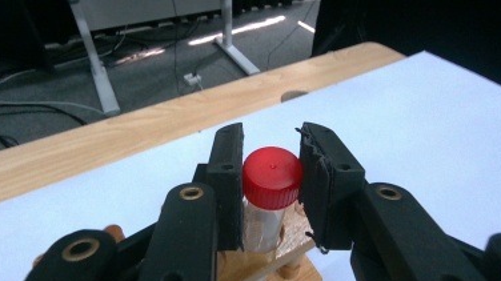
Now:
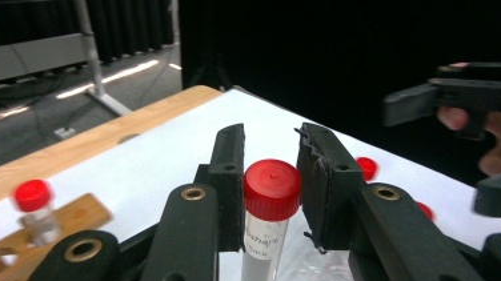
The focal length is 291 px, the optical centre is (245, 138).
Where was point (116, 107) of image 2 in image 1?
[241, 60]
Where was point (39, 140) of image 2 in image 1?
[170, 82]
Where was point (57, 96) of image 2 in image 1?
[189, 42]
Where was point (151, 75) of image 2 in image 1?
[277, 31]
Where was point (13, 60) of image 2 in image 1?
[160, 3]
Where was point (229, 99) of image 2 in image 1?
[421, 64]
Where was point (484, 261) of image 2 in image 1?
on the gripper
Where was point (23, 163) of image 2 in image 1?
[181, 103]
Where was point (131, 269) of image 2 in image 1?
on the gripper
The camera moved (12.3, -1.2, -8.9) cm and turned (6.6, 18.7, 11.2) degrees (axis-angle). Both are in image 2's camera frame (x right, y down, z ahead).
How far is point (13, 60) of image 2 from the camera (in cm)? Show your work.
In image 1: (160, 3)
Lens distortion: small
With the camera's turn undone = (160, 3) rotated by (-6.6, -18.7, -11.2) degrees = (22, 53)
Parallax in x = 22 - 13 = 9 px, too small to triangulate
Depth by eye ≈ 136.8 cm
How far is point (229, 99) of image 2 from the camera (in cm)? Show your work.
In image 1: (421, 64)
Lens distortion: small
With the camera's turn undone = (421, 64) rotated by (-6.6, -18.7, -11.2) degrees = (296, 86)
Parallax in x = 296 - 229 = 67 px
Pixels from centre = 296 - 245 = 51 px
Depth = (focal length * move right - pixels from centre * move ahead) / parallax = (291 * 12.3 - 51 * (-8.9)) / 67 = (3579.3 - (-453.9)) / 67 = 4033.2 / 67 = 60.2 cm
